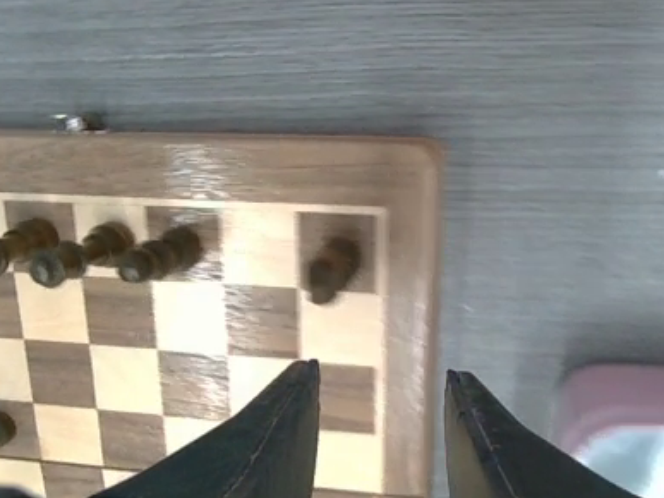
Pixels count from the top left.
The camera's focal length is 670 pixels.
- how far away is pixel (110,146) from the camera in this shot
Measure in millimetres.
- Roughly 267mm from the viewpoint.
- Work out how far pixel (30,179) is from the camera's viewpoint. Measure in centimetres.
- It's 27.8cm away.
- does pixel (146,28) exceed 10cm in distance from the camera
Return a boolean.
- true
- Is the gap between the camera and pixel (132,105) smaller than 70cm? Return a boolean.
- true
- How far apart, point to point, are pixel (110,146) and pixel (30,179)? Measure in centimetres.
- About 3.8cm.
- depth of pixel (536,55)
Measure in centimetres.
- Depth: 24.7cm.
